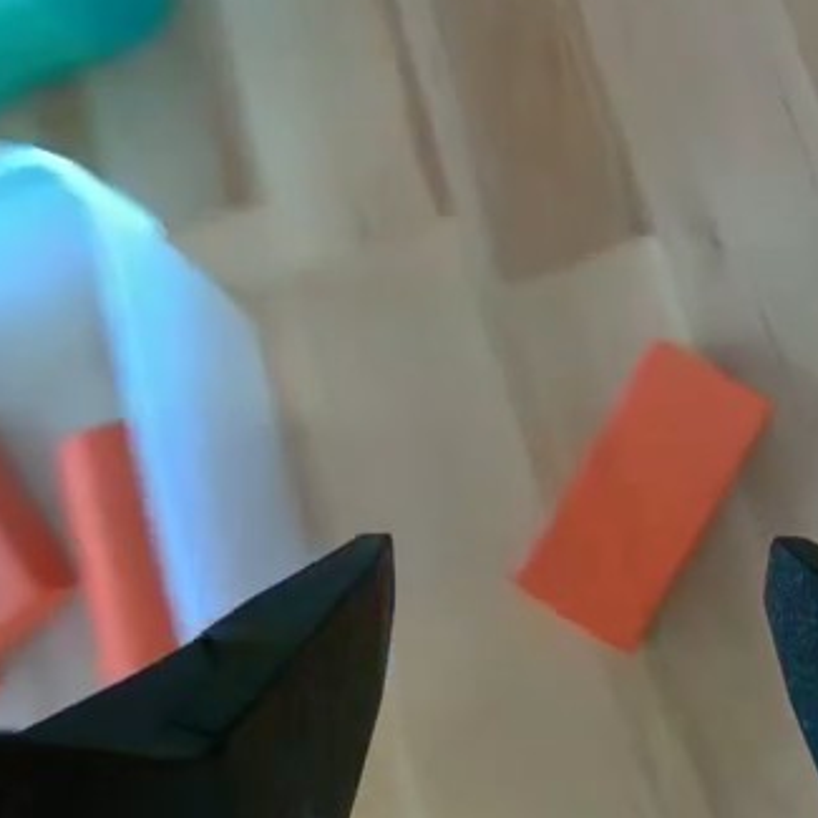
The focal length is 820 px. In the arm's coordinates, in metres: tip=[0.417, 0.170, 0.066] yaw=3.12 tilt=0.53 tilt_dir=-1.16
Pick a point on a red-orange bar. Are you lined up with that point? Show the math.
Red-orange bar: pixel (643, 494)
Where the gripper would land: (643, 566)
Error right in the image: about 0.000 m
Error up in the image: about 0.015 m
Image right, in the arm's axes = (cos(yaw), sin(yaw)) = (cos(3.12), sin(3.12)) = (-1.000, 0.022)
Image up, in the arm's axes = (-sin(yaw), cos(yaw)) = (-0.022, -1.000)
Move = error right * image right + error up * image up = 0.000 * (-1.000, 0.022) + 0.015 * (-0.022, -1.000) = (0.000, -0.015) m
Goal = tip + move = (0.417, 0.170) + (0.000, -0.015) = (0.417, 0.155) m
Distance to move = sqrt(0.000^2 + (-0.015)^2) = 0.015 m
Lined up (within 0.02 m)? 0.015 < 0.02, so yes
